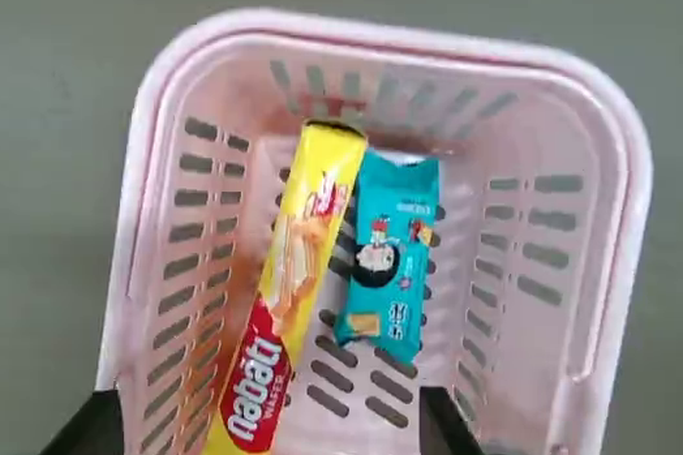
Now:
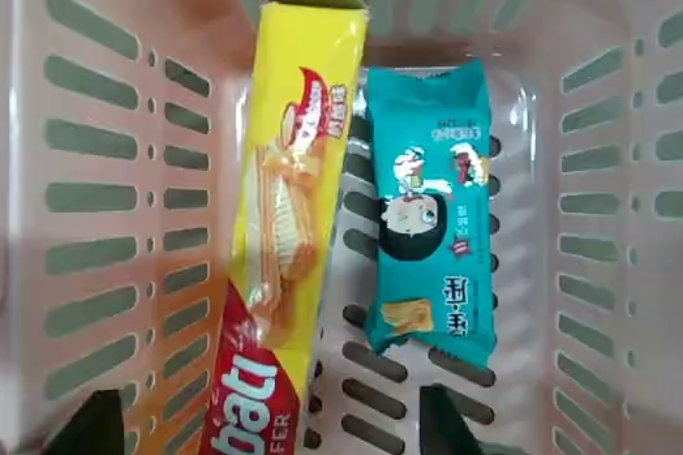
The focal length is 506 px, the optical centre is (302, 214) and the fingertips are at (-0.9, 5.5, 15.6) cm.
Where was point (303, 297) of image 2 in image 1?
[302, 308]
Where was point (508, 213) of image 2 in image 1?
[443, 260]
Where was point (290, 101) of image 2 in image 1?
[313, 190]
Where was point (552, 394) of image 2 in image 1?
[451, 387]
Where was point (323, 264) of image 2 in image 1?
[317, 289]
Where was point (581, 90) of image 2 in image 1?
[497, 193]
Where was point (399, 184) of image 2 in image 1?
[371, 236]
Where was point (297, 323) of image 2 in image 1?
[297, 323]
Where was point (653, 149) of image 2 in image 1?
[522, 248]
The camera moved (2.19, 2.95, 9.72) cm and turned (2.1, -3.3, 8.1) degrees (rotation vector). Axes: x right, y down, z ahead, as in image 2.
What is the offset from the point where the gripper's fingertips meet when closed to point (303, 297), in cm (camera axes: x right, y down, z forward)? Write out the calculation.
Match in image 1: (302, 308)
Lens distortion: small
Corrected for the turn = (302, 308) rotated by (-2.1, 3.3, -8.1) degrees = (346, 325)
Disparity in x = 346 − 303 = 43 px
Pixels from centre = 346 − 302 = 44 px
Depth = (focal length × move right − pixels from centre × move ahead) ÷ disparity = (506 × 2.19 − 44 × 9.72) ÷ 43 = (1108.14 − 427.68) ÷ 43 = 680.46 ÷ 43 = 15.8 cm
Right of the camera = (x − centre x) × depth ÷ focal length = (303 − 302) × 15.8 ÷ 506 = 0.0 cm
Down from the camera = (y − centre y) × depth ÷ focal length = (297 − 214) × 15.8 ÷ 506 = 2.6 cm
Offset = (right, down, depth) − fingertips = (0.0, 2.6, 15.8) − (-0.9, 5.5, 15.6) = (0.9, -2.9, 0.2) cm
Between the fingers? no
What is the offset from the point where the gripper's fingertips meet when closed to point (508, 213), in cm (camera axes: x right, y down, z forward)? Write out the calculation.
Match in image 1: (443, 260)
Lens distortion: small
Corrected for the turn = (443, 260) rotated by (-2.1, 3.3, -8.1) degrees = (482, 257)
Disparity in y = 257 − 213 = 44 px
Pixels from centre = 257 − 214 = 43 px
Depth = (focal length × move down − pixels from centre × move ahead) ÷ disparity = (506 × 2.95 − 43 × 9.72) ÷ 44 = (1492.7 − 417.96) ÷ 44 = 1074.74 ÷ 44 = 24.4 cm
Right of the camera = (x − centre x) × depth ÷ focal length = (508 − 302) × 24.4 ÷ 506 = 9.9 cm
Down from the camera = (y − centre y) × depth ÷ focal length = (213 − 214) × 24.4 ÷ 506 = 0.0 cm
Offset = (right, down, depth) − fingertips = (9.9, 0.0, 24.4) − (-0.9, 5.5, 15.6) = (10.8, -5.5, 8.8) cm
Between the fingers? no
